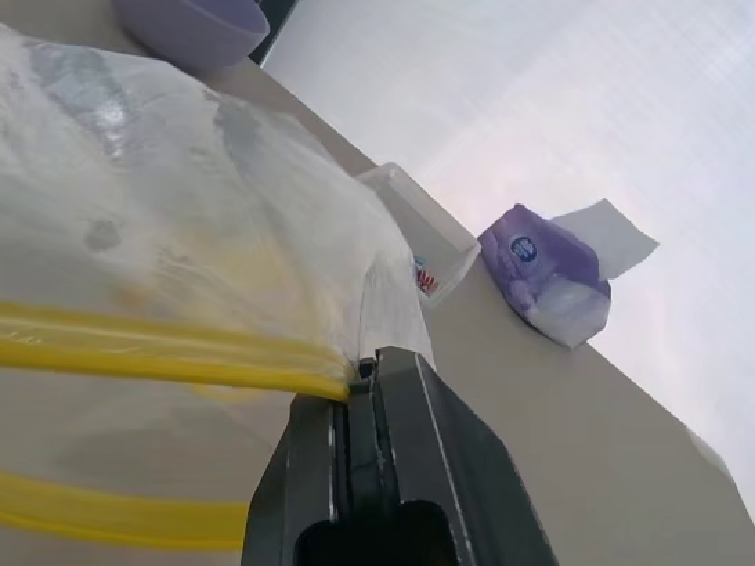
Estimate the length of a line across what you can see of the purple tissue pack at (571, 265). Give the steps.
Real size ~ 12.9 cm
Opposite edges: (509, 212), (610, 298)
Size in pixels = sqrt((610 - 509)**2 + (298 - 212)**2) = 133 px
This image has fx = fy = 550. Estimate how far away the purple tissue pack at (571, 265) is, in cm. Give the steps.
Depth = focal length * real size / size in pixels = 550 * 12.9 / 133 = 53.3 cm
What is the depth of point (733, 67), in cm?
59.0
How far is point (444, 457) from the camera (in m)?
0.07
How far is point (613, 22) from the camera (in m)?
0.61
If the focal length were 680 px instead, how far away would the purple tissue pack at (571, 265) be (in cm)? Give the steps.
Depth = focal length * real size / size in pixels = 680 * 12.9 / 133 = 66.0 cm
